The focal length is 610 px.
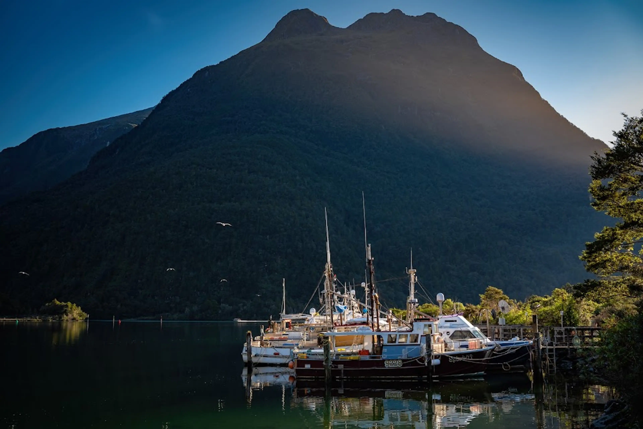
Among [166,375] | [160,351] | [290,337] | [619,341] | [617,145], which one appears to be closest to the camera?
[619,341]

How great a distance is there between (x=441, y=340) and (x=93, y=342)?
4614cm

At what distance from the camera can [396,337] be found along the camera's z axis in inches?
1344

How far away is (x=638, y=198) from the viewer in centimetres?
2891

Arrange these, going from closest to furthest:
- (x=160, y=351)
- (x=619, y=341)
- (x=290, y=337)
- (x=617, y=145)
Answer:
(x=619, y=341), (x=617, y=145), (x=290, y=337), (x=160, y=351)

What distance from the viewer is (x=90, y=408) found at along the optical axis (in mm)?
27359

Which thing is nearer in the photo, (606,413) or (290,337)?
(606,413)

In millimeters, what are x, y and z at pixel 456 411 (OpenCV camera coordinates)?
(5734, 8389, 25969)

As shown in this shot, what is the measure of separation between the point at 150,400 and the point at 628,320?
21.5 metres

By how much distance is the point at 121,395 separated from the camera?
31000 mm

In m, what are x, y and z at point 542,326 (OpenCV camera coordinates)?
(14.89, 7.54, 41.19)

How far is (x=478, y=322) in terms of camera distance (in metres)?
54.2

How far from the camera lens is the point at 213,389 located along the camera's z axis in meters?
33.3

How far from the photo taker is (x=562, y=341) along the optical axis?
39125mm

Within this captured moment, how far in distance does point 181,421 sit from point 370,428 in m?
7.45

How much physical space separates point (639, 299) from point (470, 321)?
3225 cm

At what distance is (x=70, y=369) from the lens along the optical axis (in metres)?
42.3

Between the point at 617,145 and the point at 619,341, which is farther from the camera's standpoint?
the point at 617,145

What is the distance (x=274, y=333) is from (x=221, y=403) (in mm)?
23794

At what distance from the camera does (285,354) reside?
44.0 meters

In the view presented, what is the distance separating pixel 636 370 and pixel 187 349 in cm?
4852

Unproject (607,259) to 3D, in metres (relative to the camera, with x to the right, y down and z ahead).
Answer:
(13.62, 2.13, 29.11)
